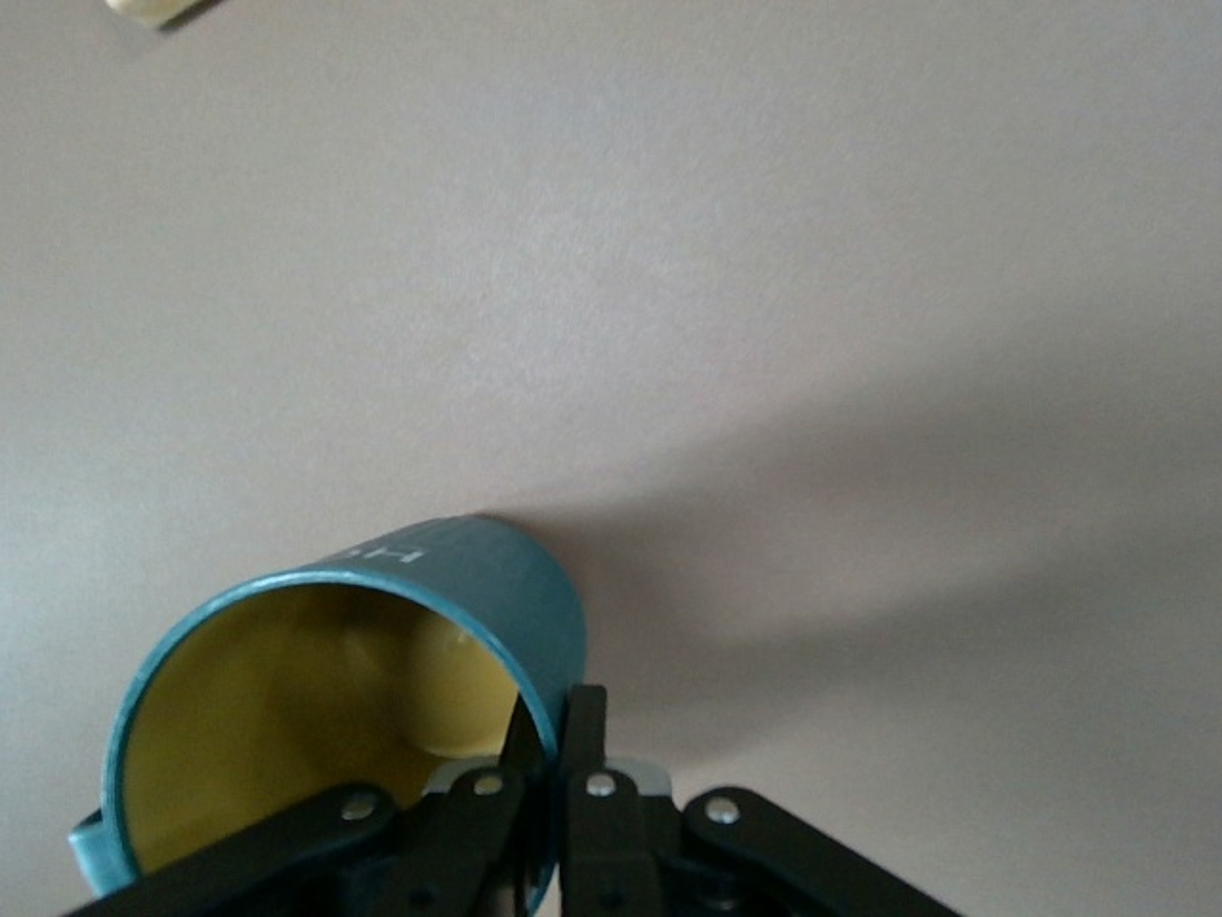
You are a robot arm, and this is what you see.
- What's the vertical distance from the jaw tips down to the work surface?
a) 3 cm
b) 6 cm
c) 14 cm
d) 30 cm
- b
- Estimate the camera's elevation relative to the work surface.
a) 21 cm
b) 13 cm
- a
